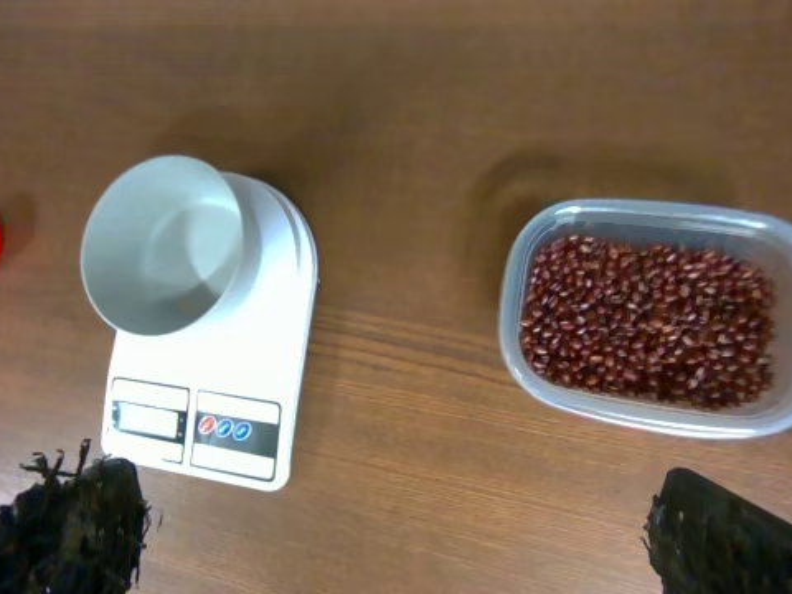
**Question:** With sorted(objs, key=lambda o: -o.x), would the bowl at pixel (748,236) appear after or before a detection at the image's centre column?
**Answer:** Before.

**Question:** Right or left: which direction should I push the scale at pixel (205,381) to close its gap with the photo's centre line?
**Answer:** Right.

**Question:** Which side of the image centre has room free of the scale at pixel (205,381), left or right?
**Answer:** Right.

